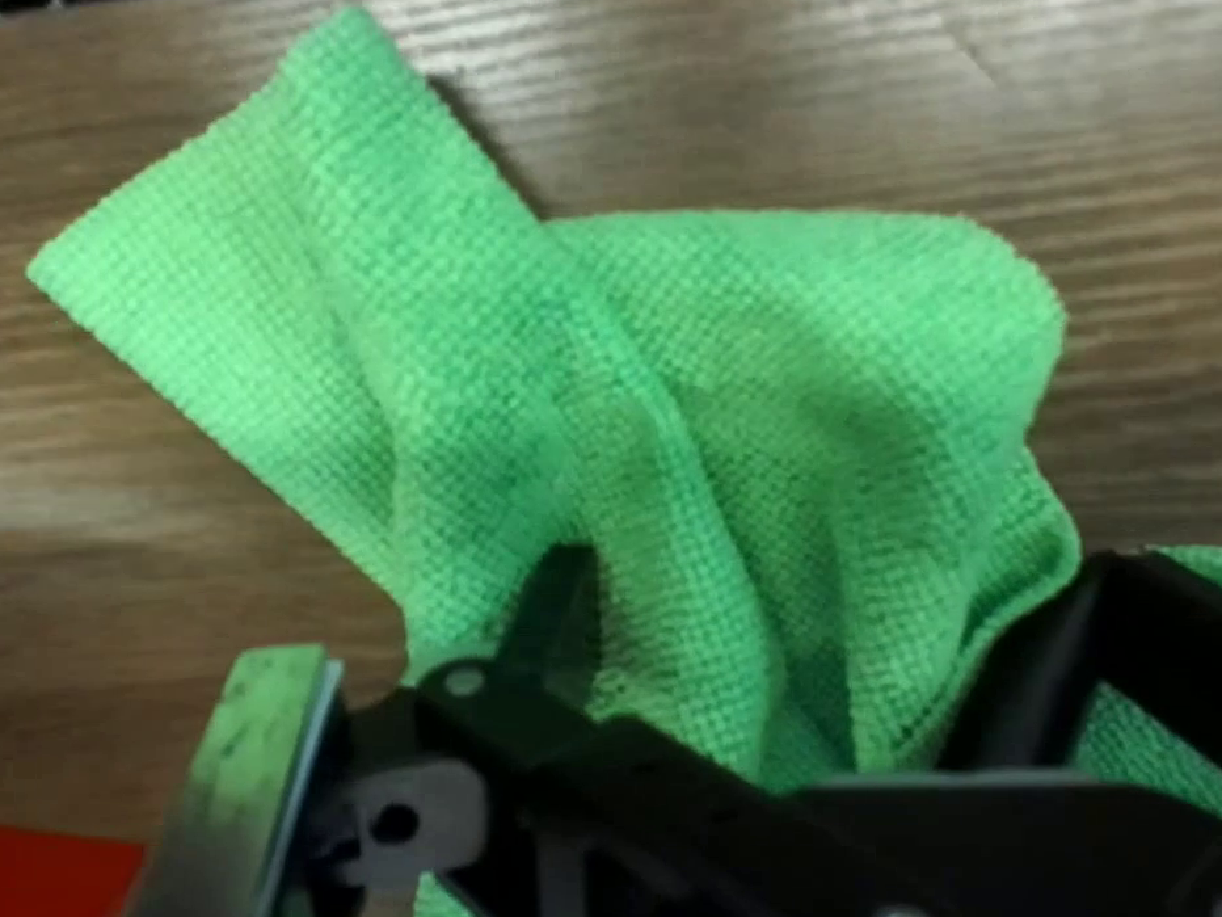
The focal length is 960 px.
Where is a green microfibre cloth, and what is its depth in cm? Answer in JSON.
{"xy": [719, 394], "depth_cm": 14.5}
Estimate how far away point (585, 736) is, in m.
0.095
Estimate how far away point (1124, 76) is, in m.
0.148
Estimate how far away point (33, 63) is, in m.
0.156
